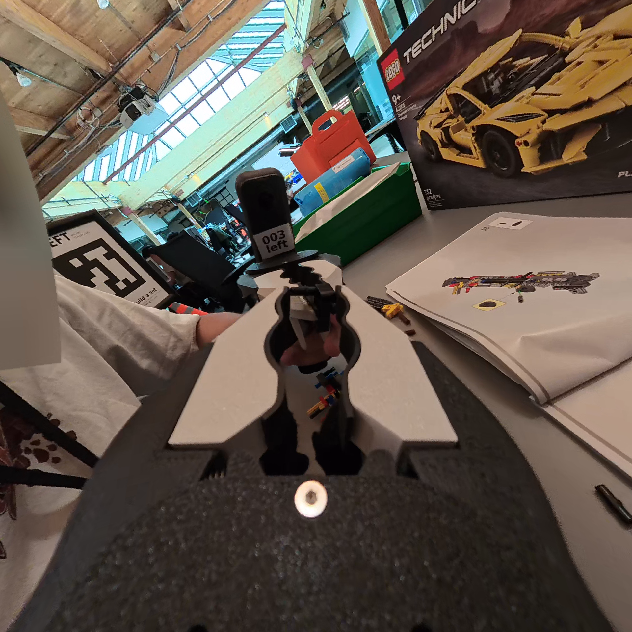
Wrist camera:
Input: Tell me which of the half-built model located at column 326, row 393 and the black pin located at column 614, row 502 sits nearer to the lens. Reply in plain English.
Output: That would be the black pin.
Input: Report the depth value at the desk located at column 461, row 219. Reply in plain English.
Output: It's roughly 17.2 inches from the lens.
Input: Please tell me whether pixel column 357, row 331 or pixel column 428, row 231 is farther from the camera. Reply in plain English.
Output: It would be pixel column 428, row 231.
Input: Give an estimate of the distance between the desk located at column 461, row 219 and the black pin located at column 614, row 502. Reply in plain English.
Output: ~16.0 inches
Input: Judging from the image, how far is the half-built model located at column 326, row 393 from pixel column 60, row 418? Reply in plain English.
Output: Just about 11.2 inches.
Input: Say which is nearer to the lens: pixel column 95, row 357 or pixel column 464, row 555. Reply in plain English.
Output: Pixel column 464, row 555 is nearer the lens.
